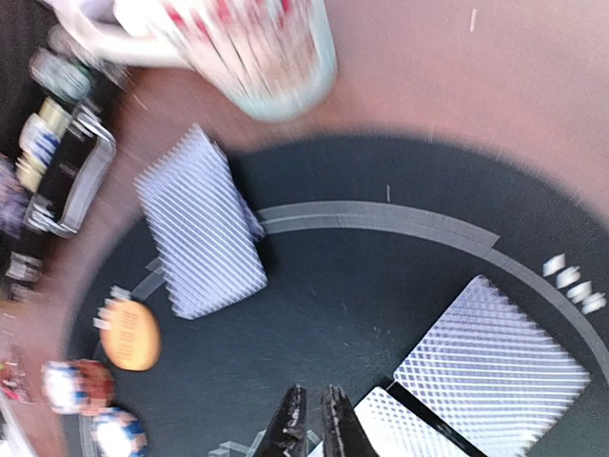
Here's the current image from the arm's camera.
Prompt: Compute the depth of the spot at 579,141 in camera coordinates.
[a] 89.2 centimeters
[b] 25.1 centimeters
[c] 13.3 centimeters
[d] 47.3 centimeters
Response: [c] 13.3 centimeters

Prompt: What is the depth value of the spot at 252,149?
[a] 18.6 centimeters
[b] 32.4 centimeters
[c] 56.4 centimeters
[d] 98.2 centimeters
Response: [a] 18.6 centimeters

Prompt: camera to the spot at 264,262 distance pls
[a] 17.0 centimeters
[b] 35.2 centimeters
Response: [a] 17.0 centimeters

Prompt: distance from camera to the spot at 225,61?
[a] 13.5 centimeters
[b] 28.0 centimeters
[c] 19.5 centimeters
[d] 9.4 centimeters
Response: [a] 13.5 centimeters

